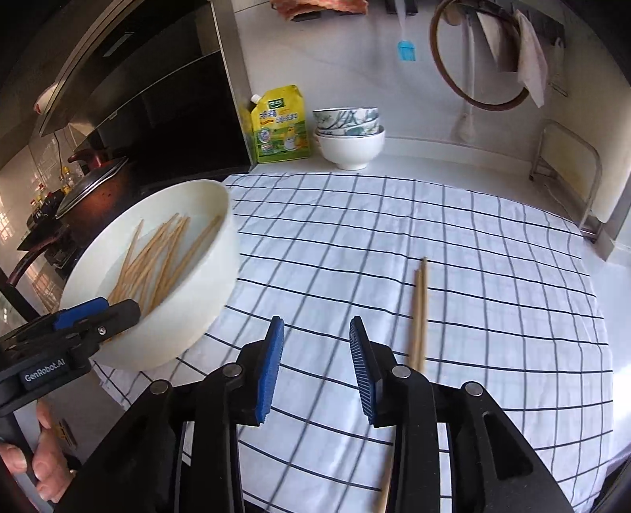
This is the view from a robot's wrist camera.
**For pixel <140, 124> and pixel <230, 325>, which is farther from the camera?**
Pixel <140, 124> lies farther out.

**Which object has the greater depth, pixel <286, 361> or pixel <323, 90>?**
Pixel <323, 90> is deeper.

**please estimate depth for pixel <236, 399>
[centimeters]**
Looks like 6.5cm.

